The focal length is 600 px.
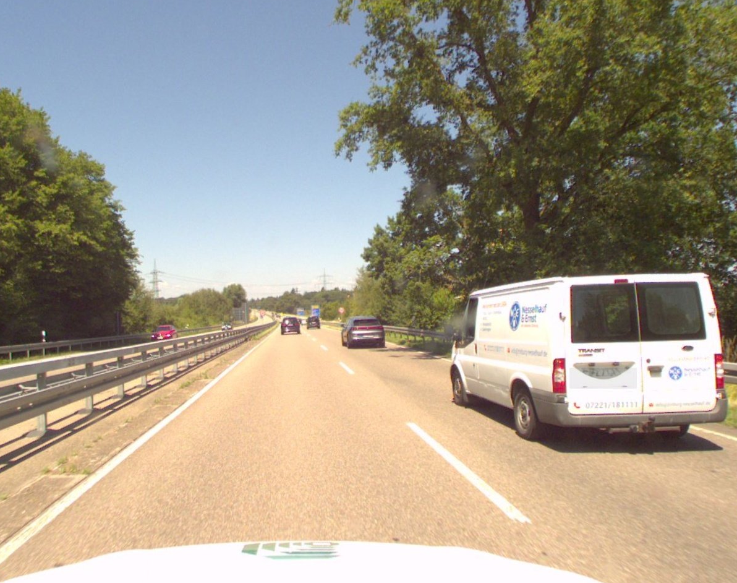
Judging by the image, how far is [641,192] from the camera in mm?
18898

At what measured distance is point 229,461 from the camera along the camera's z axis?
619 centimetres

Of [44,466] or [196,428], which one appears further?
[196,428]

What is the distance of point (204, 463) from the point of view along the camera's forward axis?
6.11 meters

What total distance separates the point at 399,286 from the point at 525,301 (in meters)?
42.1

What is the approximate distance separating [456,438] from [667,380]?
2468 mm

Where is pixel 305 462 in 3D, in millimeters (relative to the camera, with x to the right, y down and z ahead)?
(-688, 1772, 6204)

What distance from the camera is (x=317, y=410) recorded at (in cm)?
985

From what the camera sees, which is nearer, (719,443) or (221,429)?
(719,443)

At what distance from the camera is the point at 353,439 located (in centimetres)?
745

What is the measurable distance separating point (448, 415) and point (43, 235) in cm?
3240

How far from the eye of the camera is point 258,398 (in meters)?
11.4

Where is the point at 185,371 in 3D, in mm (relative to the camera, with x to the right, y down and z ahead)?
(-5628, 2407, 17590)

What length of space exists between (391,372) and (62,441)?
10180 millimetres

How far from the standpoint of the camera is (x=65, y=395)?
795cm

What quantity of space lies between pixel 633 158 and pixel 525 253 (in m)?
4.82

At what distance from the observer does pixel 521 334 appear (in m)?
7.77

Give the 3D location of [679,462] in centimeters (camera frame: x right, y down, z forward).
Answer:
(305, 171, 648)

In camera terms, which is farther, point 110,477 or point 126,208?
point 126,208

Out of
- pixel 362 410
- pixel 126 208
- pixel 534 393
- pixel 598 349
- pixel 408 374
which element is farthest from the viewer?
pixel 126 208

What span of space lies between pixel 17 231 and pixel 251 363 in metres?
19.7

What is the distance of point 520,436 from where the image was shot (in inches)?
307

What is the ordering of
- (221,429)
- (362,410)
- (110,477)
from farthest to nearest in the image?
(362,410), (221,429), (110,477)
